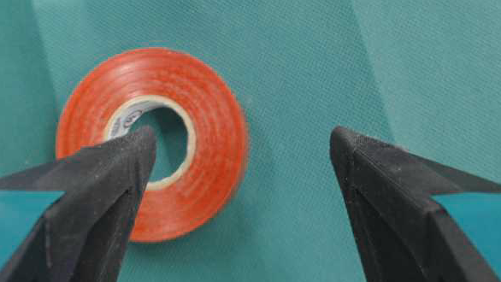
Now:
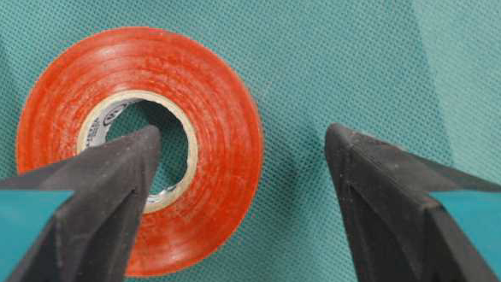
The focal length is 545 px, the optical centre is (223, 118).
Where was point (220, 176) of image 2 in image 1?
[212, 159]
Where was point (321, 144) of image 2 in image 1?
[294, 140]
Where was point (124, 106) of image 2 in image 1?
[141, 108]
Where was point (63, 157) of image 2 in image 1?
hidden
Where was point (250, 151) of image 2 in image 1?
[234, 139]
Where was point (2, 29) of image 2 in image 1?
[49, 56]
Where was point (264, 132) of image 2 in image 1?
[249, 131]
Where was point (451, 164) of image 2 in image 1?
hidden
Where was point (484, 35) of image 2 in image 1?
[417, 54]
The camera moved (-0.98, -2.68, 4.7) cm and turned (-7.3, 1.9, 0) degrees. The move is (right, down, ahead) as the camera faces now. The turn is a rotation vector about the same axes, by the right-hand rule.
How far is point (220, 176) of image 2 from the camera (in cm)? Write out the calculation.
Match in image 1: (212, 159)
Lens distortion: small
Corrected for the turn = (212, 159) rotated by (7.3, -1.9, 0) degrees = (194, 89)
Shift in y = 89 - 176 = -87 px
Pixels from centre = 89 - 118 = -29 px
Depth = (focal length · move down - pixels from centre · move ahead) / shift = (545 · (-2.68) - (-29) · 4.7) / (-87) = (-1460.6 - (-136.3)) / (-87) = -1324.3 / (-87) = 15.2 cm
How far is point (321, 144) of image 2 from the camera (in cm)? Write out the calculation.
Match in image 1: (294, 140)
Lens distortion: small
Corrected for the turn = (294, 140) rotated by (7.3, -1.9, 0) degrees = (276, 70)
Shift in y = 70 - 144 = -74 px
Pixels from centre = 70 - 118 = -48 px
Depth = (focal length · move down - pixels from centre · move ahead) / shift = (545 · (-2.68) - (-48) · 4.7) / (-74) = (-1460.6 - (-225.6)) / (-74) = -1235 / (-74) = 16.7 cm
